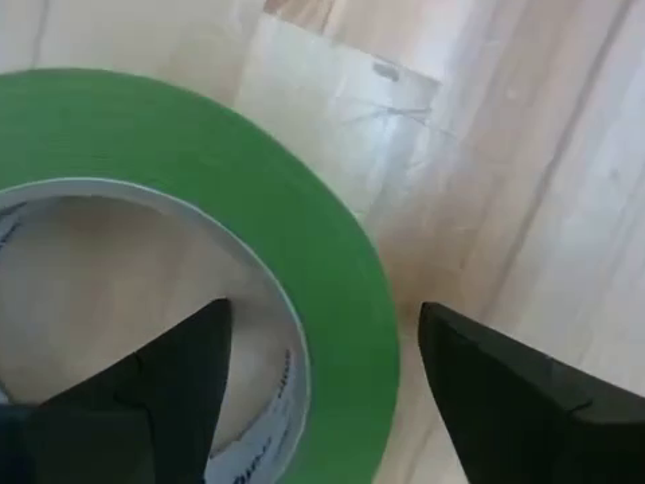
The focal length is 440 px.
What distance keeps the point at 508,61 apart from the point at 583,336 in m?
0.075

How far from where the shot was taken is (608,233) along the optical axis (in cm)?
11.8

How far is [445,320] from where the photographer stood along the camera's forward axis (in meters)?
0.093

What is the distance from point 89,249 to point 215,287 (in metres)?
0.032

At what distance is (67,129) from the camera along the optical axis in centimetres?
7.2

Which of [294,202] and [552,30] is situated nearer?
[294,202]

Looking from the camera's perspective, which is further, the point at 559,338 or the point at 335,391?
the point at 559,338

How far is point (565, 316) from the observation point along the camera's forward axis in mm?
121

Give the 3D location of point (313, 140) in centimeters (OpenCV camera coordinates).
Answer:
(-0.2, -2.4, 10.3)

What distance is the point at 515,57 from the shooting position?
105 mm

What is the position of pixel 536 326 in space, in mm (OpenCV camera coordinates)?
(57, 22, 121)

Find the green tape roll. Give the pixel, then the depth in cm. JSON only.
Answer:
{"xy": [125, 229], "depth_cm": 10.1}

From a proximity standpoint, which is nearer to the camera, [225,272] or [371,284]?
[371,284]

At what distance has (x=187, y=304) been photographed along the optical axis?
107 mm

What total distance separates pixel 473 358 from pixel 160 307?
7.2 cm

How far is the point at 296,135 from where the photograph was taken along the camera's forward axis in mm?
102

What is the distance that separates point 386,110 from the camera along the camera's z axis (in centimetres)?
10.4

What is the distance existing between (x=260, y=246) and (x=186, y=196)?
0.053ft
